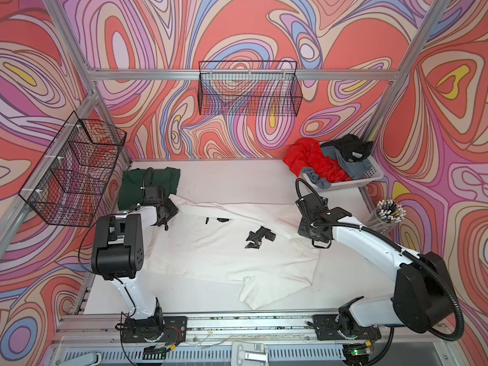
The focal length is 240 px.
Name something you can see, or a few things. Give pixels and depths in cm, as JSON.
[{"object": "white printed t-shirt", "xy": [252, 247], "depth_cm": 92.7}, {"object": "white plastic laundry basket", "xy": [374, 171], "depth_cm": 109.2}, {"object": "aluminium base rail", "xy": [430, 342], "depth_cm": 73.2}, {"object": "red t-shirt", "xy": [299, 154], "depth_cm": 109.4}, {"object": "grey t-shirt", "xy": [352, 168], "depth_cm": 108.9}, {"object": "cup of pens", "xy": [388, 213], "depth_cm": 81.9}]
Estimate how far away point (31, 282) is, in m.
0.66
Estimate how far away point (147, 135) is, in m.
1.17
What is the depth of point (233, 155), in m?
1.28
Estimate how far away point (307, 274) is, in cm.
85.6
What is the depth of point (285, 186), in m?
1.13
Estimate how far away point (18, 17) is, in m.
0.64
